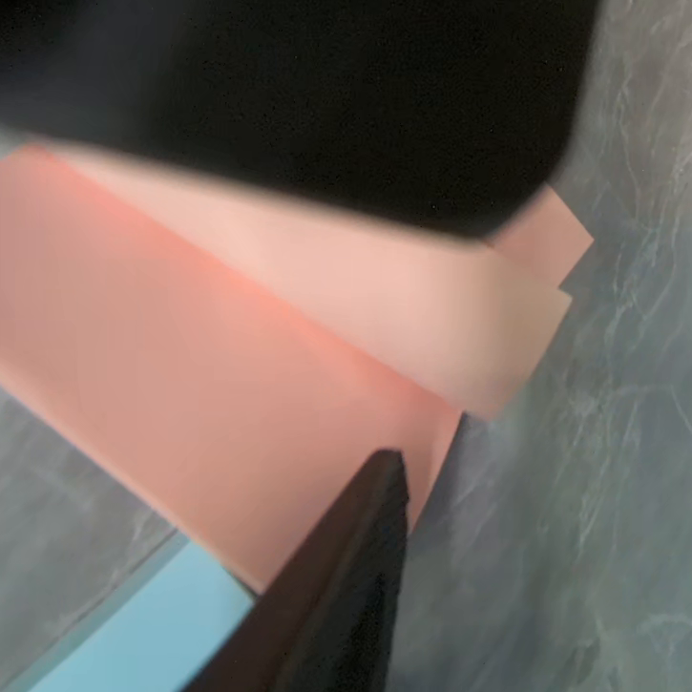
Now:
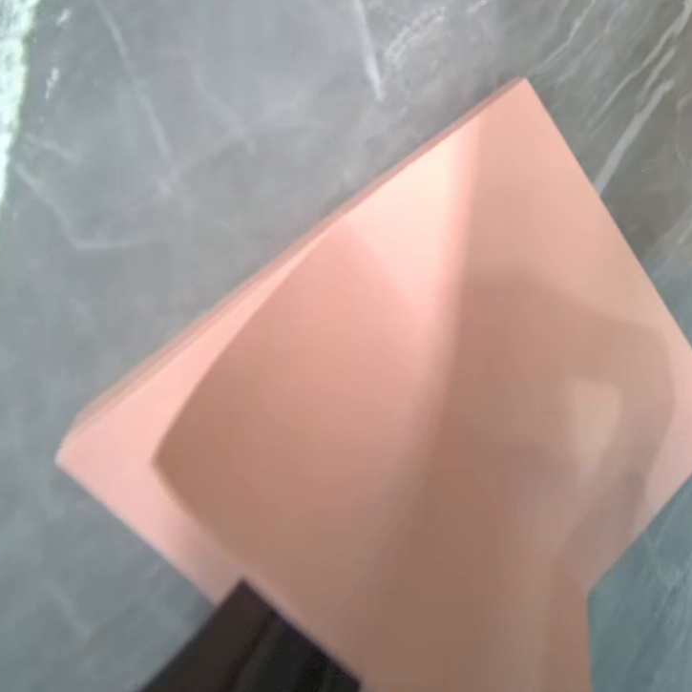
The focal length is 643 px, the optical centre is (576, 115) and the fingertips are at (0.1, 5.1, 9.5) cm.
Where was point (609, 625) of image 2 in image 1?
[517, 460]
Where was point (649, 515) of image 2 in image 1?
[542, 348]
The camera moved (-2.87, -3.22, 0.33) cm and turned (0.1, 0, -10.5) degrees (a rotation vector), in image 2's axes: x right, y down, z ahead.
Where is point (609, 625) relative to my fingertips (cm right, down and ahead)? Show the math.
Same point in image 1: (517, 460)
Lens distortion: small
Corrected for the turn = (517, 460) rotated by (-0.1, 0, 10.5) degrees = (455, 445)
Shift in y = 445 - 625 = -180 px
Pixels from centre = 445 - 115 = 330 px
Depth = (focal length * move down - pixels from centre * move ahead) / shift = (643 * (-3.22) - 330 * 0.33) / (-180) = (-2070.46 - 108.9) / (-180) = -2179.36 / (-180) = 12.1 cm
Right of the camera: about 0.6 cm
Down from the camera: about 9.0 cm
Offset = (right, down, depth) - fingertips = (0.6, 9.0, 12.1) - (0.1, 5.1, 9.5) = (0.5, 3.9, 2.6) cm
If I closed now, would that point be between the fingertips? no
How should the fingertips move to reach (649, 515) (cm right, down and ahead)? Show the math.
Same point in image 1: (542, 348)
Lens distortion: small
Corrected for the turn = (542, 348) rotated by (-0.1, 0, 10.5) degrees = (500, 339)
Shift in y = 339 - 515 = -176 px
Pixels from centre = 339 - 115 = 224 px
Depth = (focal length * move down - pixels from centre * move ahead) / shift = (643 * (-3.22) - 224 * 0.33) / (-176) = (-2070.46 - 73.92) / (-176) = -2144.38 / (-176) = 12.2 cm
Right of the camera: about 1.4 cm
Down from the camera: about 7.1 cm
Offset = (right, down, depth) - fingertips = (1.4, 7.1, 12.2) - (0.1, 5.1, 9.5) = (1.3, 2.0, 2.7) cm
If I closed now, would that point be between the fingertips? no
